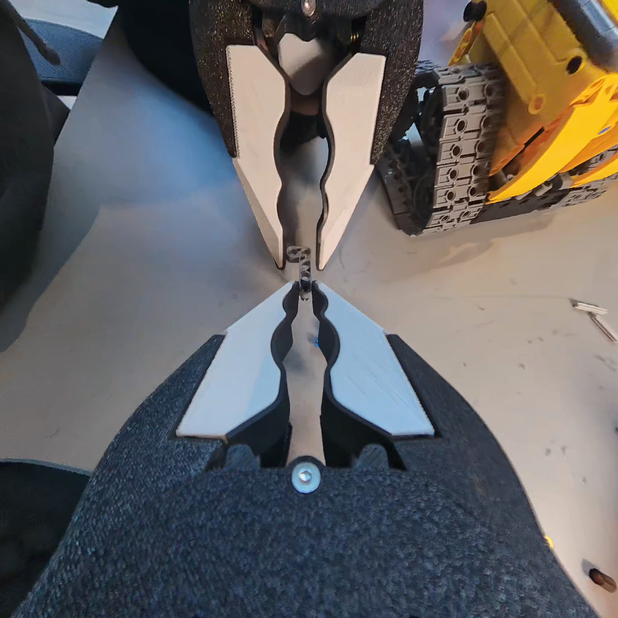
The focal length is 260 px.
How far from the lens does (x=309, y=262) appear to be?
15.6 centimetres

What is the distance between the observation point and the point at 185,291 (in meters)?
0.170

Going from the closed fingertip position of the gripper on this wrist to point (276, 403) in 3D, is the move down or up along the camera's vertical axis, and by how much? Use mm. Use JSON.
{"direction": "down", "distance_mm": 40}

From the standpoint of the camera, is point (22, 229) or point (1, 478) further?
point (22, 229)

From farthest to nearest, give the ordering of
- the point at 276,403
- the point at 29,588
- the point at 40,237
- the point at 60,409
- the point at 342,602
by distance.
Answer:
the point at 40,237 > the point at 60,409 > the point at 29,588 > the point at 276,403 > the point at 342,602

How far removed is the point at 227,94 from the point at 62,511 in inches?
8.05

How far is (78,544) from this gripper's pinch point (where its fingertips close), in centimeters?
12.7

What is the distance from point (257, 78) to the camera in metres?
0.112

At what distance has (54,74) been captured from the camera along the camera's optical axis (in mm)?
278

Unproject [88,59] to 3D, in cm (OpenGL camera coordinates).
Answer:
(-24.5, 27.8, -28.9)

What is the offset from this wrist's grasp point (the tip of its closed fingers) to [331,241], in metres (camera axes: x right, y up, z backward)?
(0.013, 0.026, 0.000)

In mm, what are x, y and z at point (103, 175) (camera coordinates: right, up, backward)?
(-147, 95, -185)

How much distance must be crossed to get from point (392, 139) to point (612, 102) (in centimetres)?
12.6

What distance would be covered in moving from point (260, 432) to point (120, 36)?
1.102 feet

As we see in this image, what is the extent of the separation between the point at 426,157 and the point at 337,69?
13.6 centimetres

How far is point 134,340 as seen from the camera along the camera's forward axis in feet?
0.521

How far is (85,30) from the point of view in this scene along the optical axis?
29.7 centimetres

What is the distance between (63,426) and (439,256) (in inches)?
10.36

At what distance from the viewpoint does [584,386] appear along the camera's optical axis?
0.598 feet

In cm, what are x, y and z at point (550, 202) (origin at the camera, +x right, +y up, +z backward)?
(18.0, 7.9, -19.3)

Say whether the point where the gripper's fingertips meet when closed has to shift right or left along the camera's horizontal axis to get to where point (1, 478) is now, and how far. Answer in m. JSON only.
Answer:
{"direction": "left", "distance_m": 0.149}

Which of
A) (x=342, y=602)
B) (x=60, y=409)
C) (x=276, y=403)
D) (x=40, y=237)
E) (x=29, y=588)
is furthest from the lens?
(x=40, y=237)

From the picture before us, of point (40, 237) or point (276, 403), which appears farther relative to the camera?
point (40, 237)

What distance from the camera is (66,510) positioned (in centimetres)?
12.1

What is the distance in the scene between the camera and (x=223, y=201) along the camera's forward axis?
0.624ft

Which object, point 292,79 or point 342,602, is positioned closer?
point 342,602

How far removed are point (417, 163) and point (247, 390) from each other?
219mm
